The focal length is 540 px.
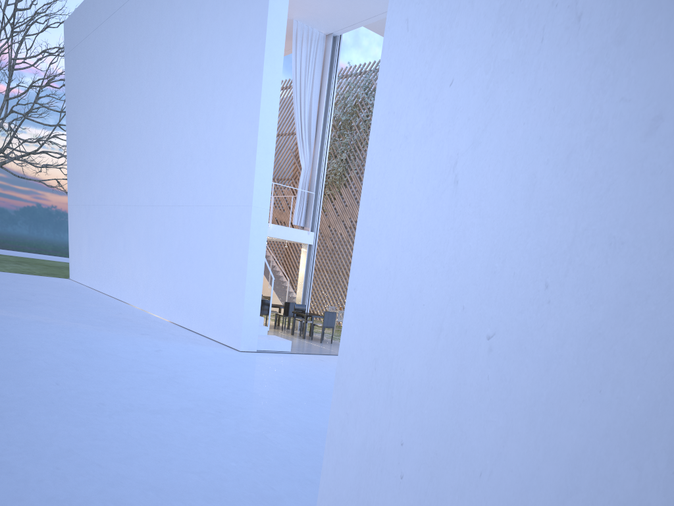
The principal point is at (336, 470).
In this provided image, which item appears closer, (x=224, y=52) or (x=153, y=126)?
(x=224, y=52)

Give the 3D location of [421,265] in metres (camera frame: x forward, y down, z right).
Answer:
(0.95, -0.36, 0.15)

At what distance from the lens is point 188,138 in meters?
6.12

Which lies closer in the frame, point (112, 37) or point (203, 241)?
point (203, 241)

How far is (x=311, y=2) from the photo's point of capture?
6190 millimetres

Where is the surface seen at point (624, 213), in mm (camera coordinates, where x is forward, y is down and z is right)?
(675, -320, 358)

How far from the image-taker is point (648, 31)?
63 centimetres

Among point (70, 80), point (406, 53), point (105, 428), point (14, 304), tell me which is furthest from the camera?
point (70, 80)

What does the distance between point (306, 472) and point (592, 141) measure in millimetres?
2010

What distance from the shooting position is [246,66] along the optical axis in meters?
5.02

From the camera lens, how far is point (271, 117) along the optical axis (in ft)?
16.4

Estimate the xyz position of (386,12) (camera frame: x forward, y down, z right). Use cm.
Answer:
(616, -521, 56)

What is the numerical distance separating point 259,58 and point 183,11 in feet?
6.55

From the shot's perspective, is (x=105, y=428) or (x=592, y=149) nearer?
(x=592, y=149)

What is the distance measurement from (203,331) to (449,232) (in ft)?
19.1

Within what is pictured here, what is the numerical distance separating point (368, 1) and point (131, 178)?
12.5ft

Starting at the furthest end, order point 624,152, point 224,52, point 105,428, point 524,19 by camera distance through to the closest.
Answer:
point 224,52 > point 105,428 > point 524,19 > point 624,152

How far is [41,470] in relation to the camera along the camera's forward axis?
219 cm

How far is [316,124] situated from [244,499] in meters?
7.02

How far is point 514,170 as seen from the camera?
2.58 feet

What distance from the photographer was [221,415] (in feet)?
10.9

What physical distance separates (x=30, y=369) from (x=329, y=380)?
7.72 feet

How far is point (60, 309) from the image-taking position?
6717 millimetres
